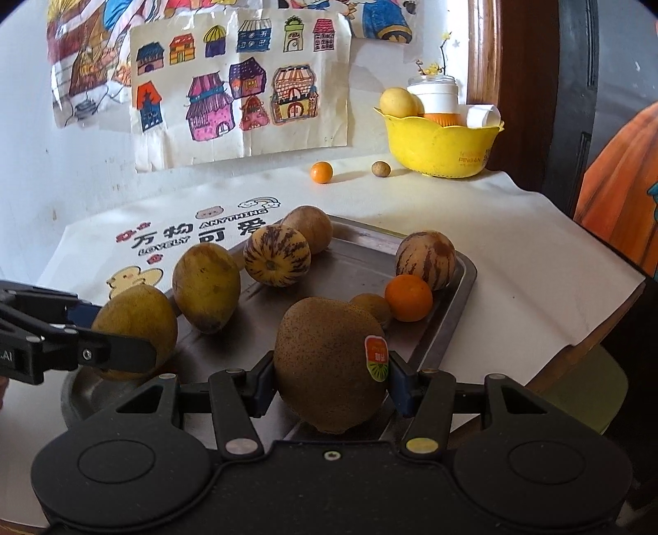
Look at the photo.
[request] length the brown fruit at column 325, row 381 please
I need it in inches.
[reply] 2.3
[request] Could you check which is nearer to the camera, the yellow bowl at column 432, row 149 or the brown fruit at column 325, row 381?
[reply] brown fruit
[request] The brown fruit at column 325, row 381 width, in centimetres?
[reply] 3.7
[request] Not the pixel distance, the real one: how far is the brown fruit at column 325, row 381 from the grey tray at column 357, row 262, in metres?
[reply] 0.177
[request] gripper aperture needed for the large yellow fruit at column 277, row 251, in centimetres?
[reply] 5.2
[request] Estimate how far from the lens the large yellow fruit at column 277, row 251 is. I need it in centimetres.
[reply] 22.4
